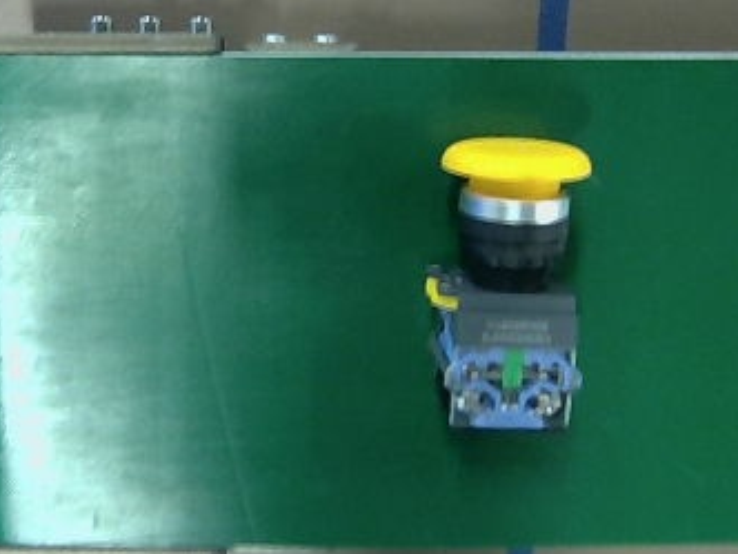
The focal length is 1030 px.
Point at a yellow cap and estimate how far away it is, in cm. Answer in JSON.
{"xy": [514, 167], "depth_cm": 29.6}
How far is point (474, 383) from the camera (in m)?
0.296
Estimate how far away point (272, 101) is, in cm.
30.1
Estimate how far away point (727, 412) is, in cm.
31.6
